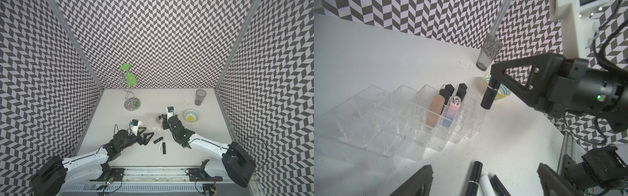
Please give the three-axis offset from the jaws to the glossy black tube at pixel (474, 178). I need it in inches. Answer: It's 0.5 inches left, 4.8 inches down and 2.6 inches forward.
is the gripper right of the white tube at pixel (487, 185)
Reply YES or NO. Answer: NO
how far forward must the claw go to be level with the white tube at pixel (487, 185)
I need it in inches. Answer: 2.5 inches in the pointing direction.
